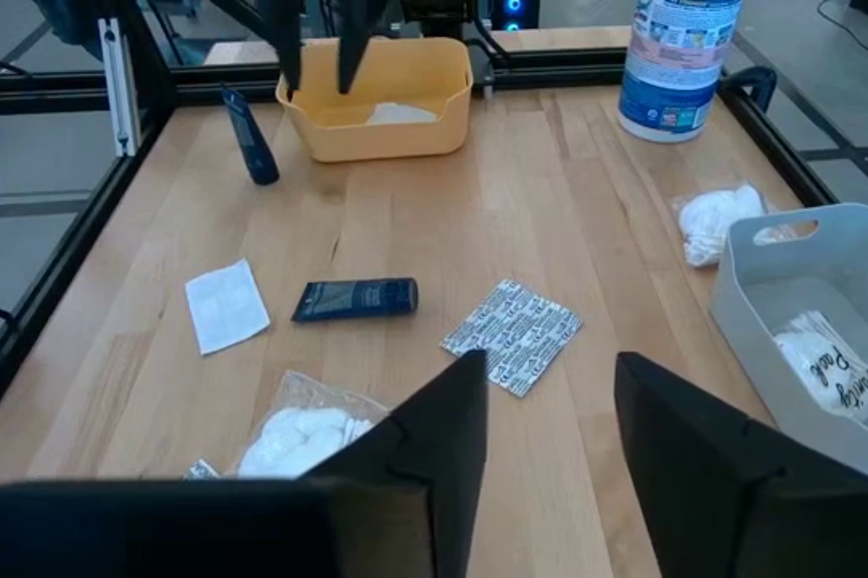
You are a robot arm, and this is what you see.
How far forward, along the gripper's axis, is the grey-white plastic bin seen at (855, 272) from the tips of the jaws?
Options: 4.0 in | 12.7 in | 5.9 in | 8.7 in
12.7 in
Estimate how far the grey-white plastic bin seen at (855, 272) sits to the left or right of the gripper tips.
Options: left 11.2 in | right 11.2 in
right 11.2 in
